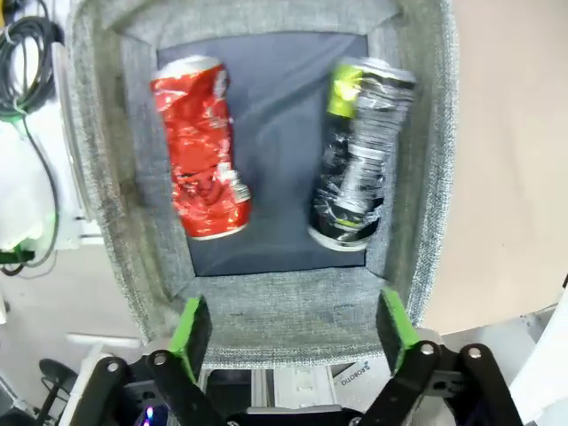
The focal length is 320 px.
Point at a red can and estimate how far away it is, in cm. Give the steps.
Pixel: (209, 195)
Edge pixels: (170, 153), (231, 141)
Apparent size = √((231 - 170)² + (153 - 141)²) = 62 px
Physical size ≈ 3.9 cm
Distance from the camera = focal length × physical size / apparent size = 320 × 3.9 / 62 = 20.1 cm
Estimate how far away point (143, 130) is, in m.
0.22
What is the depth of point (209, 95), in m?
0.17
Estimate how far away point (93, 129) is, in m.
0.16
